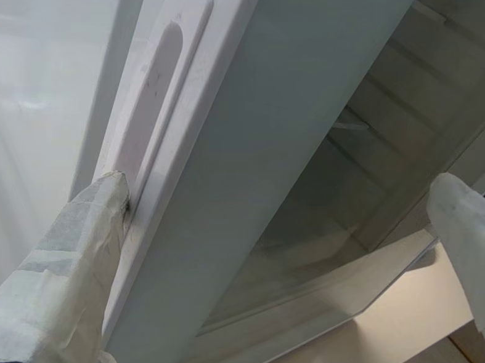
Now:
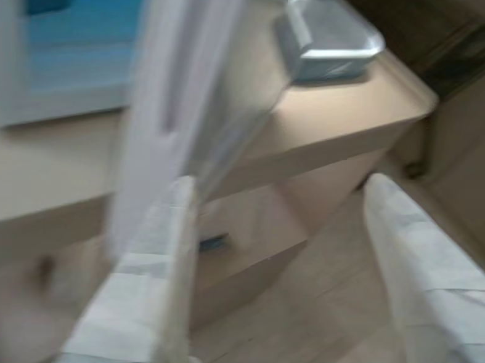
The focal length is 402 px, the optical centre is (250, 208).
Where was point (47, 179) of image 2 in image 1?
out of view
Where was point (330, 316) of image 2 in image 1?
out of view
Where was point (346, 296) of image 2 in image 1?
out of view
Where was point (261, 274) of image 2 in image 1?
out of view
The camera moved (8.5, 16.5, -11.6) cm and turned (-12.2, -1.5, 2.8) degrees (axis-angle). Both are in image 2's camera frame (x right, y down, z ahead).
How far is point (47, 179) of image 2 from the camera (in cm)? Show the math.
In image 1: out of view, so can't triangulate
Depth by eye ≈ 41.5 cm
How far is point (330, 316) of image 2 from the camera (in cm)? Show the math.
In image 1: out of view, so can't triangulate
Depth by eye ≈ 157.3 cm
